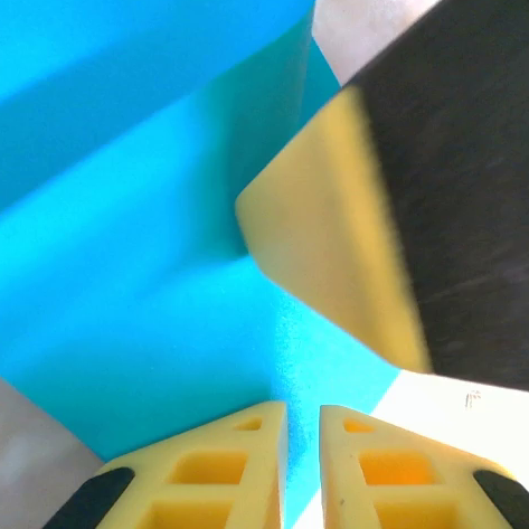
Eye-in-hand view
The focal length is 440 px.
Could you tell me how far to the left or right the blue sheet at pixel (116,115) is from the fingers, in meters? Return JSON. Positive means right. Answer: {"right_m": -0.033}
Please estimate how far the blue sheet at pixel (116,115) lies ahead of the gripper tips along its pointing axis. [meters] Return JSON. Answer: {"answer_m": 0.011}
